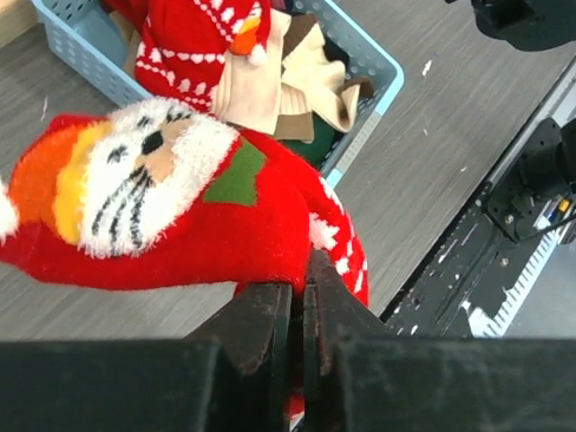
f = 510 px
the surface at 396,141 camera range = 0.604 meters.
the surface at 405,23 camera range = 0.650 meters.
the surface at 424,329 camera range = 0.568 meters.
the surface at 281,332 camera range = 0.090 meters.
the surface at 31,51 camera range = 0.468 meters.
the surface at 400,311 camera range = 0.557 meters.
